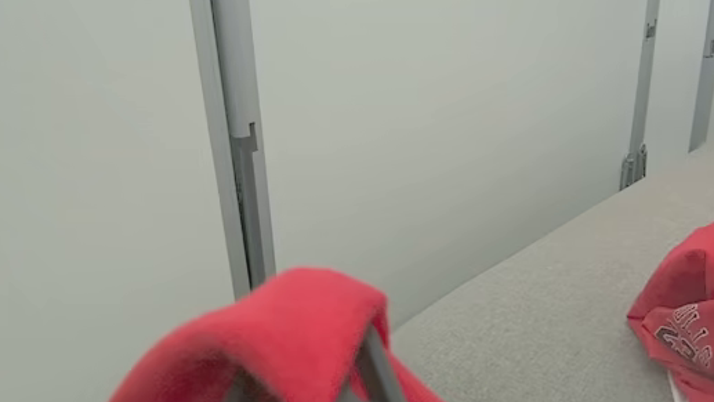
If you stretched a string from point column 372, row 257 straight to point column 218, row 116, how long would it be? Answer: Looks like 35.0 cm.
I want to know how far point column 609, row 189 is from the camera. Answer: Roughly 155.1 cm.
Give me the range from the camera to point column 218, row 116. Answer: Roughly 76.6 cm.
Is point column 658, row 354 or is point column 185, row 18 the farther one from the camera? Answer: It would be point column 185, row 18.
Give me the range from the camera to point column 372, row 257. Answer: I'd estimate 100.9 cm.
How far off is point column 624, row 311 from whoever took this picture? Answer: It's about 59.8 cm away.
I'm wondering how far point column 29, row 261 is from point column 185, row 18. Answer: It comes to 29.2 cm.
